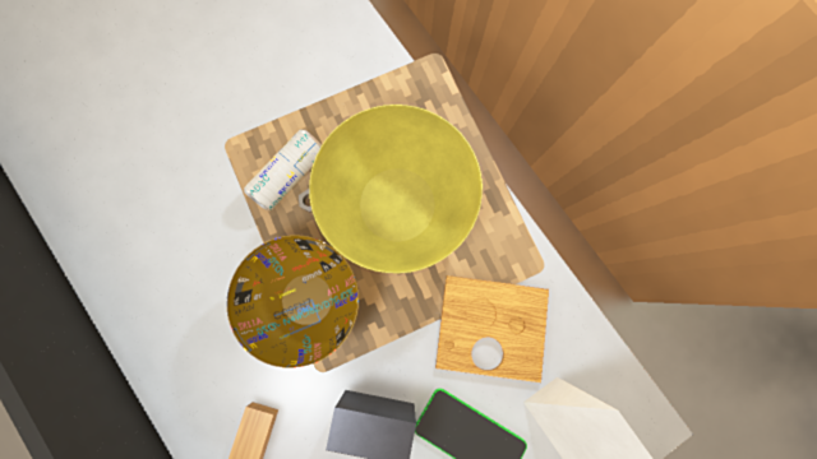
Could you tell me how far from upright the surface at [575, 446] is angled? approximately 19 degrees
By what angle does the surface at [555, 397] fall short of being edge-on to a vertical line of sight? approximately 0 degrees
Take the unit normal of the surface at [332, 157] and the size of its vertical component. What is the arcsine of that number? approximately 15 degrees
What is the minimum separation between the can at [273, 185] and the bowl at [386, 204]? approximately 2 inches
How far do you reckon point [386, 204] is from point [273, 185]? approximately 7 inches
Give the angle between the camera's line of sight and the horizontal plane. approximately 82 degrees
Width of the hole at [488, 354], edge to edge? approximately 2 inches
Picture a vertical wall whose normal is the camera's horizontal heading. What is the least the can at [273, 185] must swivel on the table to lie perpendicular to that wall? approximately 37 degrees
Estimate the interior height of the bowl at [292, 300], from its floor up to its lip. approximately 4 inches
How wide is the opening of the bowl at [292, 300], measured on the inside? approximately 7 inches
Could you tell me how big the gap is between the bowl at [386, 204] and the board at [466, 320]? approximately 2 inches
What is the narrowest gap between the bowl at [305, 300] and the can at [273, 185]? approximately 3 inches
